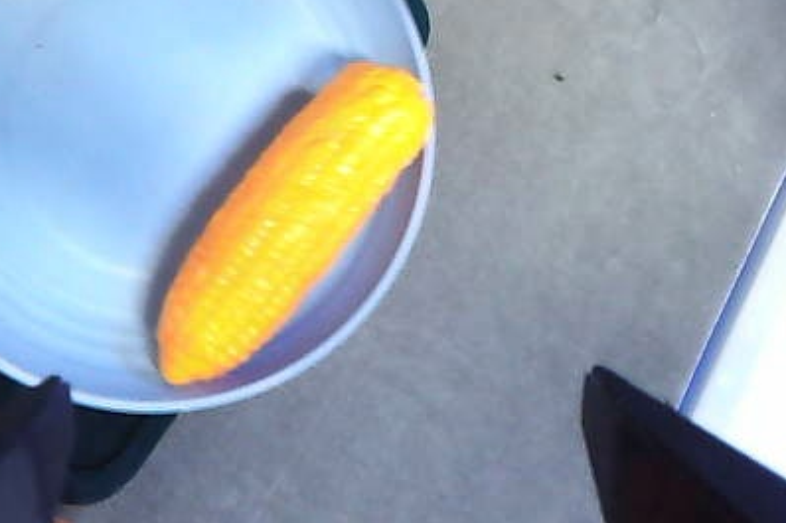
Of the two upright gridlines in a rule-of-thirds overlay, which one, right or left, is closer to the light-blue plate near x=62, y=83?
left
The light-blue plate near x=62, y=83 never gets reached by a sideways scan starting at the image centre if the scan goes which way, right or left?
right
